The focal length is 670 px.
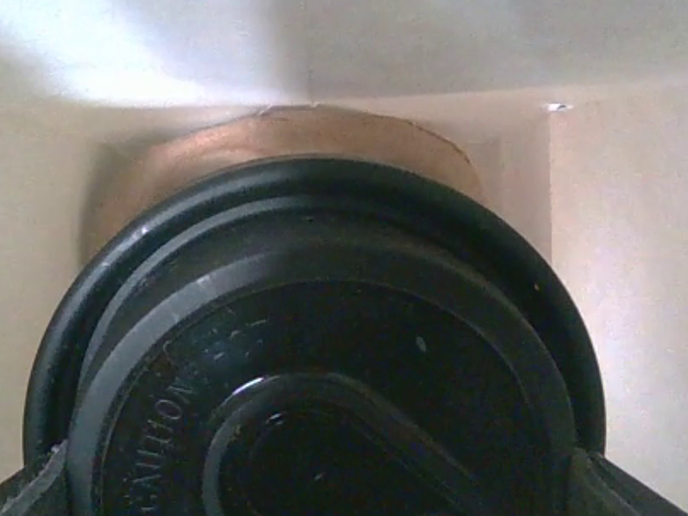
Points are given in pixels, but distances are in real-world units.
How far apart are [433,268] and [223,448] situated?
0.036 meters

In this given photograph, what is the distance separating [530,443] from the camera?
9.4 cm

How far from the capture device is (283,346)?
8.7 centimetres

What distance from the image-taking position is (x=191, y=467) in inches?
3.44

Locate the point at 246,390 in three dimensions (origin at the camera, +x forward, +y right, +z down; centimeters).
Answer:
(8.7, -1.3, 1.7)

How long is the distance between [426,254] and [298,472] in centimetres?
3.4

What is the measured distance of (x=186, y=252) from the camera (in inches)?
3.70

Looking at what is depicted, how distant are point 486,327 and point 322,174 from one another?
32mm

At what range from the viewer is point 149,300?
8.7cm

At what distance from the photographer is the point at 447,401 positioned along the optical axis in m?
0.092

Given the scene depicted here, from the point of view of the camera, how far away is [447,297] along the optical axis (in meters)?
0.090

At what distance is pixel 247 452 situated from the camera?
0.088 meters

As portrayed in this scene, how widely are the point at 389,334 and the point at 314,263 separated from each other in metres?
0.014

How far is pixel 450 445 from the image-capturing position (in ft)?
0.305

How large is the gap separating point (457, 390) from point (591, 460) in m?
0.020

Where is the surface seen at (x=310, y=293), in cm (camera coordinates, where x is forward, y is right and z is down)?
(8.7, -0.4, 0.5)

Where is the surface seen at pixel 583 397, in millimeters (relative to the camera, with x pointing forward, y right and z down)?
(109, 38, 22)

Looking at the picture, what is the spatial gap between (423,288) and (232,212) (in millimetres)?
30
